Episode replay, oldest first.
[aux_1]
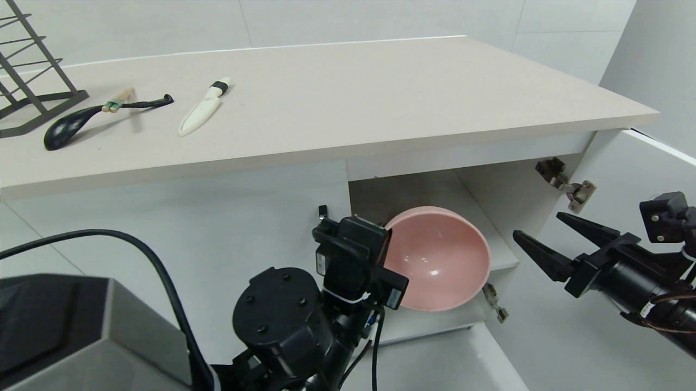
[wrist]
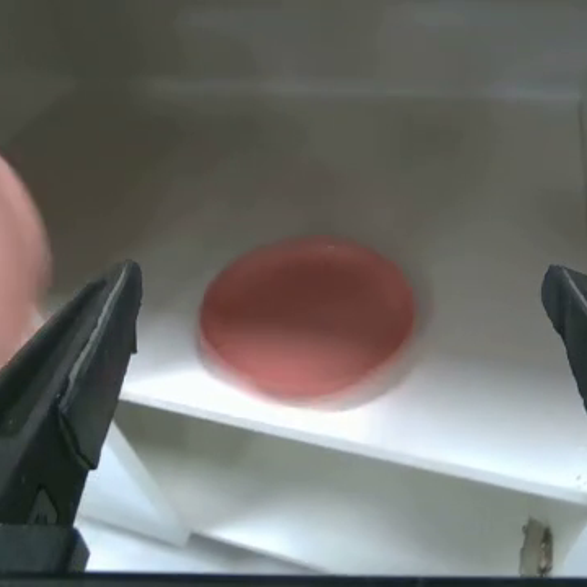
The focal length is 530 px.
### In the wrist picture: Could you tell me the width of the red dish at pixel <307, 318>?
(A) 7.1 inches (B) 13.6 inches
A

